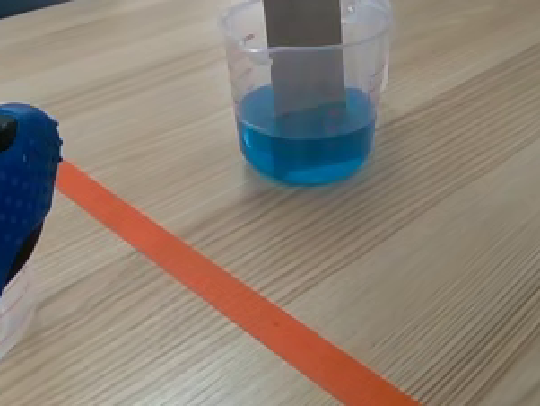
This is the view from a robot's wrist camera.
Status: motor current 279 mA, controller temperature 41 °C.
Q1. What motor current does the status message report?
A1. 279 mA

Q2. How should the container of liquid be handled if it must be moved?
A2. Grasp it gently by its sides and keep it upright and level to avoid spilling its contents.

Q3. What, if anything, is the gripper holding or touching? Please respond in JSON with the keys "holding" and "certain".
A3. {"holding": null, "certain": false}

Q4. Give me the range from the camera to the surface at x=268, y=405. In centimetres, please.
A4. 26.3 centimeters

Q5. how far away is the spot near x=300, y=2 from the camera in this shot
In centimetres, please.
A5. 35.1 centimeters

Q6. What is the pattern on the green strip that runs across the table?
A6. The strip is plain and orange, not green.

